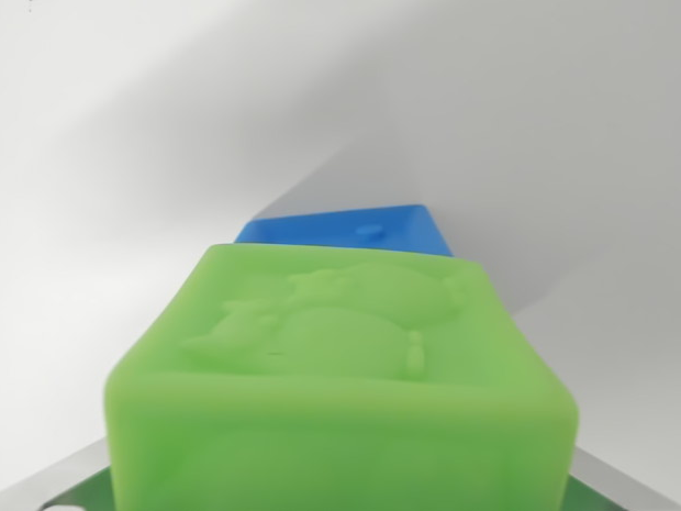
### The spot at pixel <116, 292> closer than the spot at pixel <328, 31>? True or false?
False

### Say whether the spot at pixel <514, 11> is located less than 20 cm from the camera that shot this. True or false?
True

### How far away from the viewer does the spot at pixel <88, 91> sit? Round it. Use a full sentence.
The z-distance from the camera to the spot at pixel <88, 91> is 15 cm.

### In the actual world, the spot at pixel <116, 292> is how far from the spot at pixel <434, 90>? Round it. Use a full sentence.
As the crow flies, the spot at pixel <116, 292> to the spot at pixel <434, 90> is 11 cm.

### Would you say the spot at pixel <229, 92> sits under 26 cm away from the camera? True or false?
True

